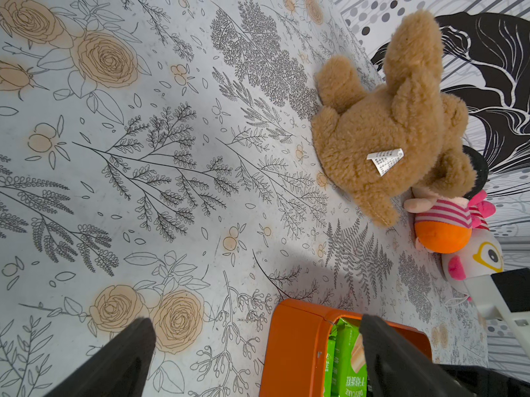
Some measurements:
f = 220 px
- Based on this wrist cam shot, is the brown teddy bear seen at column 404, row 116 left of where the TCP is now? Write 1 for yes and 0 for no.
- 0
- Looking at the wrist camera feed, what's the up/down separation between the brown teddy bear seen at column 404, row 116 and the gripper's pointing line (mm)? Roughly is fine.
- In the wrist view, the vertical jog that puts the tool tip in line with the brown teddy bear seen at column 404, row 116 is 59 millimeters up.
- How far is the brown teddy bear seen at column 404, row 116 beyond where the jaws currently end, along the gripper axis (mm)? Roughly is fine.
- The forward offset of the brown teddy bear seen at column 404, row 116 from the gripper's fingertips along the gripper's pointing direction is 156 millimeters.
